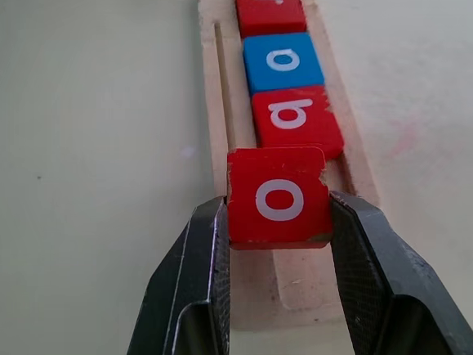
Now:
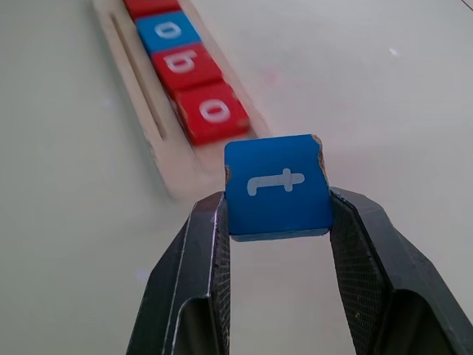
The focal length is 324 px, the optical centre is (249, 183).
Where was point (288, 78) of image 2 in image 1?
[436, 157]
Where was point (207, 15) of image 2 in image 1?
[338, 39]
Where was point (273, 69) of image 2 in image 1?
[415, 138]
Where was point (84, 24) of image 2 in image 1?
[182, 30]
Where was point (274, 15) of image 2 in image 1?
[432, 50]
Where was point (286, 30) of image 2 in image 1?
[444, 77]
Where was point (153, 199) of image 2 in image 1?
hidden
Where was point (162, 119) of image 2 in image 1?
hidden
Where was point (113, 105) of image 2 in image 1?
[190, 155]
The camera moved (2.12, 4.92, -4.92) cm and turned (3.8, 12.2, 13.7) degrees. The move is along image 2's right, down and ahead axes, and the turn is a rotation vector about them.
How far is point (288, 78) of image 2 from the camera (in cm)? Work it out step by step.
Same point in image 1: (436, 157)
Lens distortion: small
Corrected for the turn = (436, 157) rotated by (-3.8, -12.2, -13.7) degrees = (345, 148)
Parallax in y = 148 - 78 = 70 px
Pixels from centre = 148 - 183 = -35 px
Depth = (focal length * move down - pixels from centre * move ahead) / parallax = (324 * 4.92 - (-35) * (-4.92)) / 70 = (1594.08 - 172.2) / 70 = 1421.88 / 70 = 20.3 cm
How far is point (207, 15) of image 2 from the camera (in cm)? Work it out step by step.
Same point in image 1: (338, 39)
Lens distortion: small
Corrected for the turn = (338, 39) rotated by (-3.8, -12.2, -13.7) degrees = (234, 59)
Parallax in y = 59 - 15 = 44 px
Pixels from centre = 59 - 183 = -124 px
Depth = (focal length * move down - pixels from centre * move ahead) / parallax = (324 * 4.92 - (-124) * (-4.92)) / 44 = (1594.08 - 610.08) / 44 = 984 / 44 = 22.4 cm
